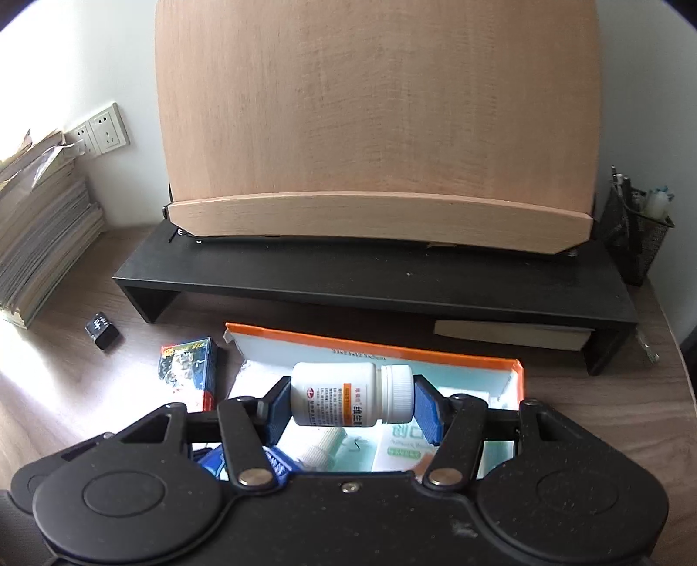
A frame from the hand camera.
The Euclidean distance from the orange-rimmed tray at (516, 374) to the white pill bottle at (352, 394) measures 13.1 cm.
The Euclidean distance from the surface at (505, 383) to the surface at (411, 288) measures 9.6 cm.
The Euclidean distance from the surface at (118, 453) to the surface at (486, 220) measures 24.3 cm.
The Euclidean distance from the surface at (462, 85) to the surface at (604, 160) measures 24.7 cm.
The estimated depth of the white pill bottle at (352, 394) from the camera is 12.5 cm.
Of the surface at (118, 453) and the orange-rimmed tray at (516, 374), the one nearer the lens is the surface at (118, 453).
